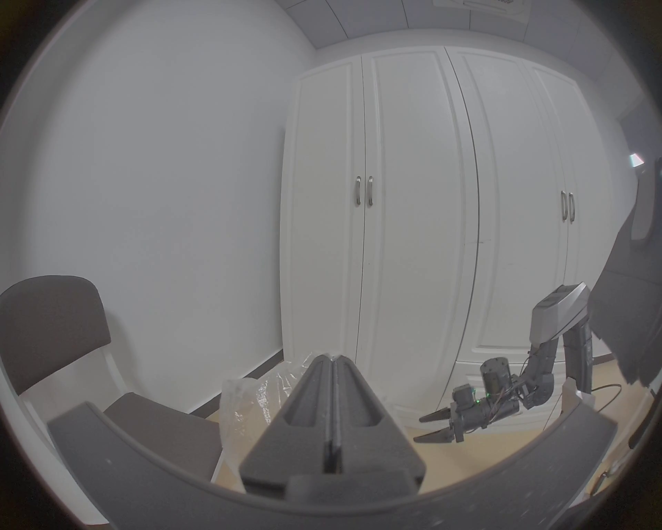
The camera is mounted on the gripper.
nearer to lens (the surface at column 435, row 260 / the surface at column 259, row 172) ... surface at column 435, row 260
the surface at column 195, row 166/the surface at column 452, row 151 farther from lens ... surface at column 195, row 166
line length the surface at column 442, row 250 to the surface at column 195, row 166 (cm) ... 99.4
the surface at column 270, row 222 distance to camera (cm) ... 102.5
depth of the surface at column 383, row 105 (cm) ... 54.3
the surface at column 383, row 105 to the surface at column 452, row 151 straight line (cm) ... 33.0
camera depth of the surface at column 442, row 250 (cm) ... 53.6
